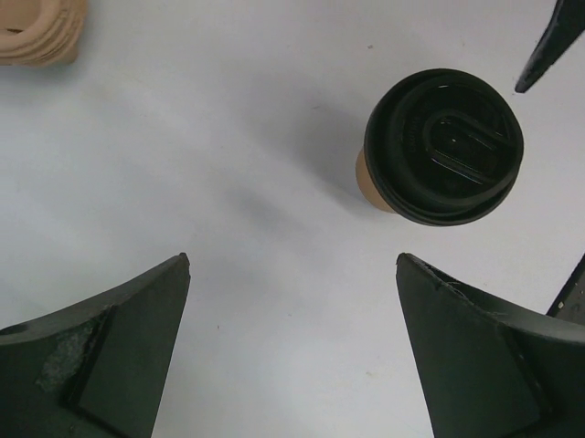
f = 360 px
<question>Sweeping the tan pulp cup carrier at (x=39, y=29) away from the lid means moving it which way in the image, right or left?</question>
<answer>left</answer>
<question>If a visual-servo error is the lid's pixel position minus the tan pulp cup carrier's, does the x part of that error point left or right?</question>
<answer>right</answer>
